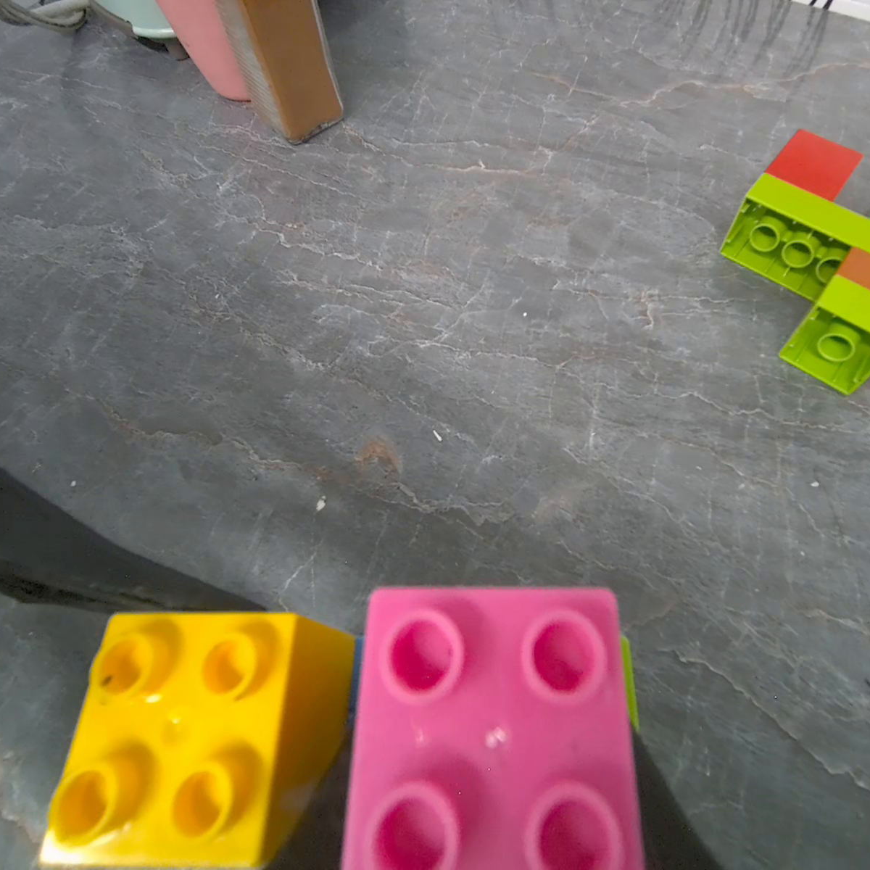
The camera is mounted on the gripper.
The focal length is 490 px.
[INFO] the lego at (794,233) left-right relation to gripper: right
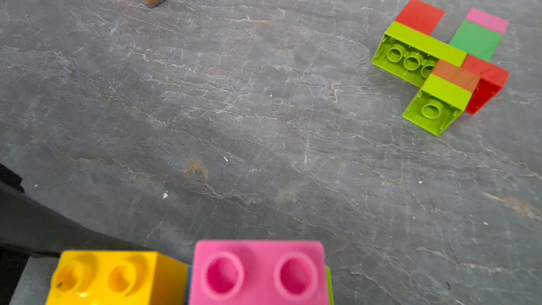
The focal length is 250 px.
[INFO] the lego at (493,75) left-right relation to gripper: right
